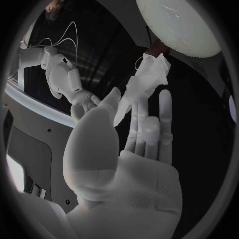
**Distance of the surface at (x=70, y=119) from the lens (mm)?**
1221 millimetres

**Say the depth of the surface at (x=59, y=125). Report lengths in mm.**
981 millimetres

**Looking at this photo, what's the depth of the surface at (x=64, y=110) (mm)?**
1142 millimetres

**Out of the surface at (x=64, y=111) and the surface at (x=63, y=147), which one is the farther away?**
the surface at (x=64, y=111)

**Please determine how far apart the surface at (x=63, y=147) and the surface at (x=59, y=125) are. Report lengths in mm.**
357 millimetres

